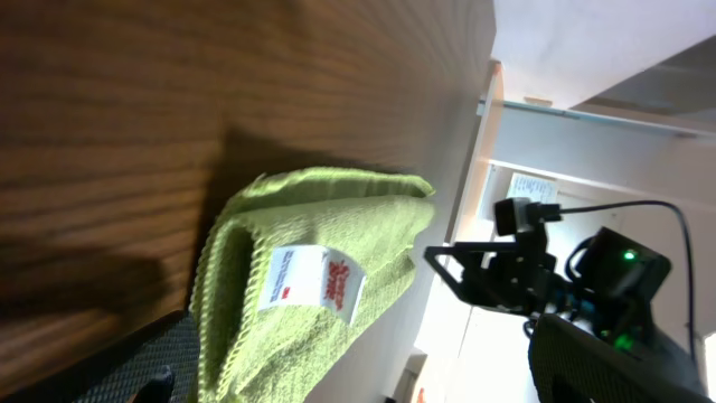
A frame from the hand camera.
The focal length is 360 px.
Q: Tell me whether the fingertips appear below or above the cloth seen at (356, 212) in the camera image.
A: Below.
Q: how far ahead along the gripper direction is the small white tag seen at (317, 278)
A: ~4.0 centimeters.
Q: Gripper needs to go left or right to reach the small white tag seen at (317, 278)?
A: Left.
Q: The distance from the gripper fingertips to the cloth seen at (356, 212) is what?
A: ~8.8 centimeters.
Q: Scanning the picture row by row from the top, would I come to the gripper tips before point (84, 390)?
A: Yes.
